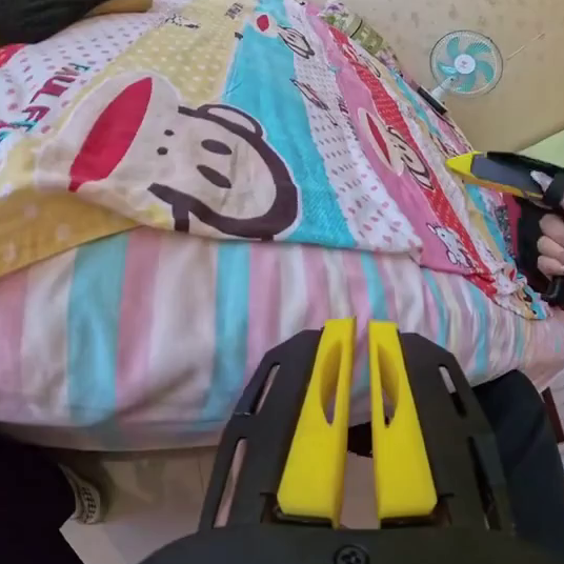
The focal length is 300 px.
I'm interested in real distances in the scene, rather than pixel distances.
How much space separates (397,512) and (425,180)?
1.809 ft

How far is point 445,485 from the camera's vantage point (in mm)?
50

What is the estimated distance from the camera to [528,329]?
38.2 centimetres

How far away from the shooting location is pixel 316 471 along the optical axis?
0.062m

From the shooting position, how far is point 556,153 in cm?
147.2

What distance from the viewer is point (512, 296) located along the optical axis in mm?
393

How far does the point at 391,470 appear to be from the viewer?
58mm

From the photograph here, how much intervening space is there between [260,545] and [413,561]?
30 millimetres

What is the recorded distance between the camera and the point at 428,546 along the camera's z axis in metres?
0.035

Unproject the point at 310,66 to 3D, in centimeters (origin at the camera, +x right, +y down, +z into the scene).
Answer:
(2.6, -39.3, 47.5)

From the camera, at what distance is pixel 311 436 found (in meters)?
0.072

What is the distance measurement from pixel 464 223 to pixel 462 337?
0.318 m

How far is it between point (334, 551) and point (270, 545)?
12mm

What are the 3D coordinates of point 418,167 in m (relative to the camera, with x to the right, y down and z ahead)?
(0.241, -0.223, 0.500)

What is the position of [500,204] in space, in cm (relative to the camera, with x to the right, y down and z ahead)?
(70.8, -29.4, 80.5)

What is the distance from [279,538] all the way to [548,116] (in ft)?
8.658

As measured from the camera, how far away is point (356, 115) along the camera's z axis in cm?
45.9

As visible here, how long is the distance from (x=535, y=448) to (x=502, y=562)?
38.3cm
